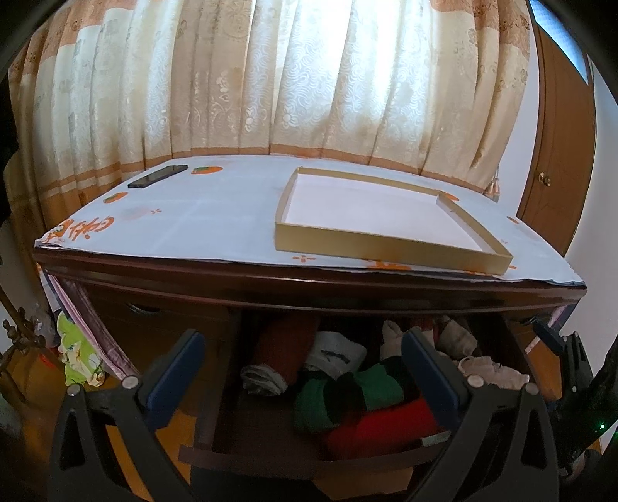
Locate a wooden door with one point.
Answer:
[559,154]

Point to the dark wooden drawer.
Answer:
[247, 459]

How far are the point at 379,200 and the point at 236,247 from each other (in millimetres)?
266

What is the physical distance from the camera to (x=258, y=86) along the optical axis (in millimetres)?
515

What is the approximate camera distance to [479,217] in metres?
0.413

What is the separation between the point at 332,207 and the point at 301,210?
0.048 metres

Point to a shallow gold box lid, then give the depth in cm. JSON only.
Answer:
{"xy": [379, 220], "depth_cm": 30.8}

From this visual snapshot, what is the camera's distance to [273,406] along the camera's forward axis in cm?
22.5

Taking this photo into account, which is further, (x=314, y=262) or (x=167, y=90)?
(x=167, y=90)

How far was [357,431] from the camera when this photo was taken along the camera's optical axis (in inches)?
6.81

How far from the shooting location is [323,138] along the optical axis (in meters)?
0.634

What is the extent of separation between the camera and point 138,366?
0.402m

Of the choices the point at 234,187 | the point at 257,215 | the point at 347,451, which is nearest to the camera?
the point at 347,451

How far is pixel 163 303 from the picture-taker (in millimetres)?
247

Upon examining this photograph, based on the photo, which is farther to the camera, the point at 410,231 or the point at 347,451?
the point at 410,231

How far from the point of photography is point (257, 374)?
0.230 m

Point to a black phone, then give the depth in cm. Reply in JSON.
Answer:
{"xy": [158, 176], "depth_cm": 44.1}

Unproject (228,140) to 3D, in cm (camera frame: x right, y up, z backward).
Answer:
(-22.6, 37.8, -62.5)

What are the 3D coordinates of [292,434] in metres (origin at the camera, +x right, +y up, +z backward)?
(-0.010, -0.177, -0.200)

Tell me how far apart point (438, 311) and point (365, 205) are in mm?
195

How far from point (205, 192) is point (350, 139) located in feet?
1.590

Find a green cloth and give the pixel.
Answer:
(77, 355)
